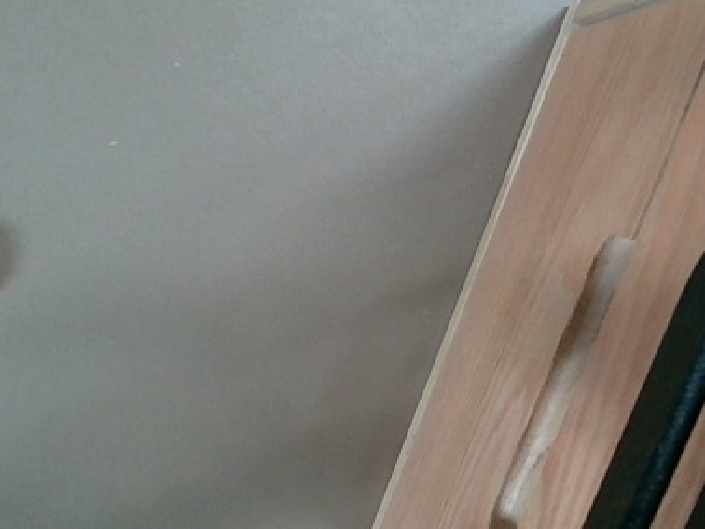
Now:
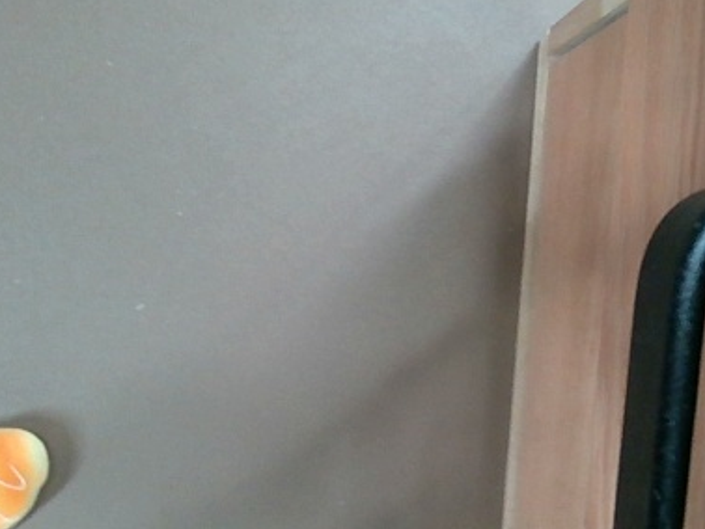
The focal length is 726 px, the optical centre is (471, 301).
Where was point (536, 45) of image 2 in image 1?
[564, 9]
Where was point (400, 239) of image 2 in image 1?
[382, 154]
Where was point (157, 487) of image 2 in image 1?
[85, 320]
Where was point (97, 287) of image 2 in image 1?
[77, 112]
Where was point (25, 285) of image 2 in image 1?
[4, 88]
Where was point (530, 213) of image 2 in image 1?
[511, 167]
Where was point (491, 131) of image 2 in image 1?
[498, 78]
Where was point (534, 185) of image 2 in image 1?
[523, 141]
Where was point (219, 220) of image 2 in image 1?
[214, 83]
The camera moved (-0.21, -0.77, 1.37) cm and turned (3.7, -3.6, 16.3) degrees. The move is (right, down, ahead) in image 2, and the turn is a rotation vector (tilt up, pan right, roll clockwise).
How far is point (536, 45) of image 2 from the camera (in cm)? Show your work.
Same point in image 1: (564, 9)
Lens distortion: small
Corrected for the turn = (564, 9) rotated by (-3.7, 3.6, -16.3) degrees = (529, 40)
Shift in x = 529 - 536 = -7 px, too small to triangulate
Estimated depth ~ 36.1 cm
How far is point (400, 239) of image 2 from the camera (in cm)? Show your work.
Same point in image 1: (382, 154)
Lens distortion: small
Corrected for the turn = (382, 154) rotated by (-3.7, 3.6, -16.3) degrees = (398, 226)
Shift in y = 226 - 239 = -13 px
Pixels from centre = 226 - 301 = -75 px
Depth = (focal length * move down - pixels from centre * move ahead) / shift = (726 * (-0.77) - (-75) * 1.37) / (-13) = (-559.02 - (-102.75)) / (-13) = -456.27 / (-13) = 35.1 cm
